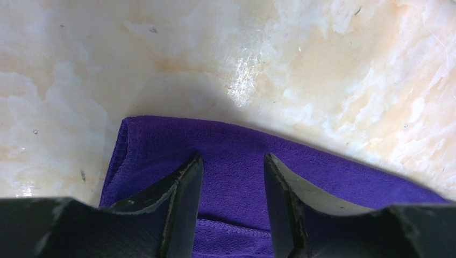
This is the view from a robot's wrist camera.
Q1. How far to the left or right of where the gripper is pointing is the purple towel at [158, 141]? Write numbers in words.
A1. Left: four centimetres

